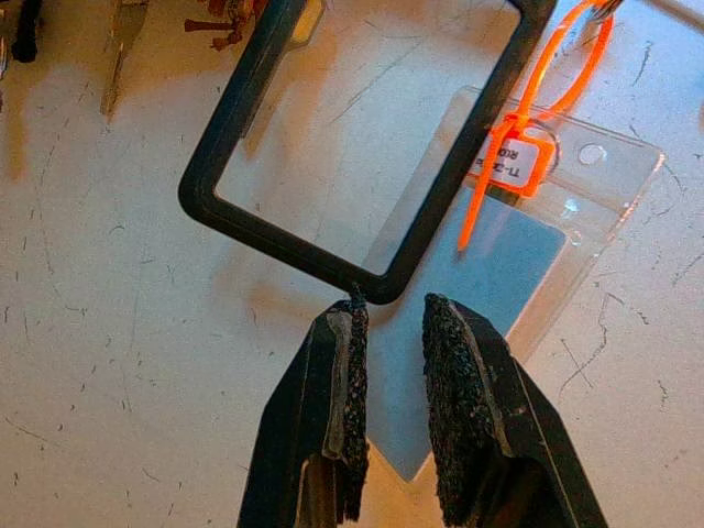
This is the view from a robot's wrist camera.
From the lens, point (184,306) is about 16.3 centimetres away.
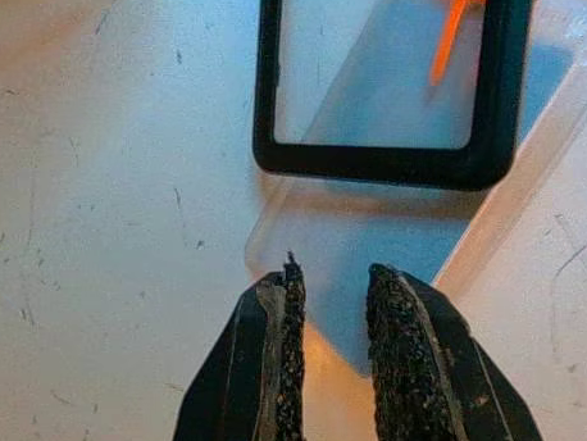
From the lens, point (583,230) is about 11.6 centimetres away.
